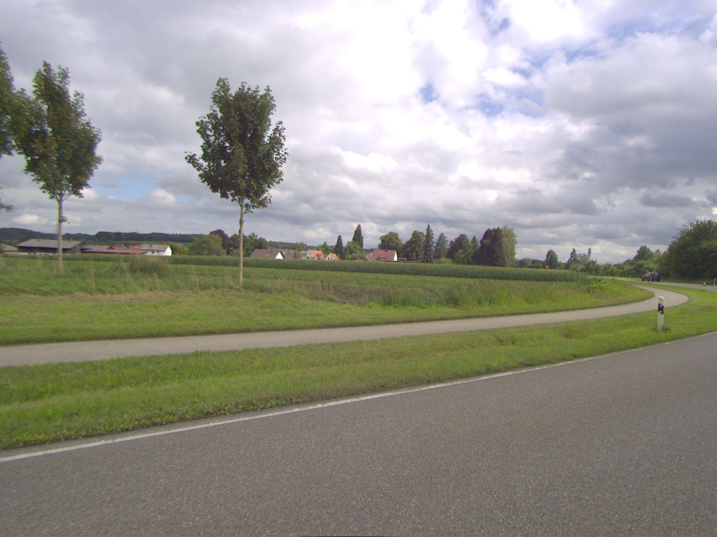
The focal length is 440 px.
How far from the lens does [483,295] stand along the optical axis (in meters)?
20.1

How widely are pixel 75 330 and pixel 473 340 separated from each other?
29.2 feet

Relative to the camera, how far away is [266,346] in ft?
29.0

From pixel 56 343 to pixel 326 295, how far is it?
9740 millimetres

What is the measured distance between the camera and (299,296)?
49.6 feet

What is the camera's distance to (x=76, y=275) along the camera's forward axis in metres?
15.2

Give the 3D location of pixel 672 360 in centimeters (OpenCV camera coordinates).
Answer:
(565, 160, 804)

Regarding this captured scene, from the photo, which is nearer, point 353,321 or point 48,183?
point 353,321

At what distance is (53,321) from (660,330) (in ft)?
49.6

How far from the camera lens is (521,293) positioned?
917 inches

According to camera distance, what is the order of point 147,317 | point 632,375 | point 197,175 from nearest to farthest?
point 632,375
point 147,317
point 197,175

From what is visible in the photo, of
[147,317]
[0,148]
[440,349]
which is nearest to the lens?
[440,349]

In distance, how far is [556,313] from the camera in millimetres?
17752

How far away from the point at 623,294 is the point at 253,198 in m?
26.6

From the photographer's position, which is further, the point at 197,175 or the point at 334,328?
the point at 197,175

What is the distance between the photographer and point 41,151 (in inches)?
622

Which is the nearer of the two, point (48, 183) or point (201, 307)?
point (201, 307)

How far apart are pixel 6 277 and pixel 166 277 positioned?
4.81 metres

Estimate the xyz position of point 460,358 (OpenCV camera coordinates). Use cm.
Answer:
(178, 152, 776)

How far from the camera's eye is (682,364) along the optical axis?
775 centimetres

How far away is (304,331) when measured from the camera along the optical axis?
1111 cm

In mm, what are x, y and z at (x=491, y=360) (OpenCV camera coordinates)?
(2274, 1520, 7560)

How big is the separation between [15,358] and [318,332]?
596cm
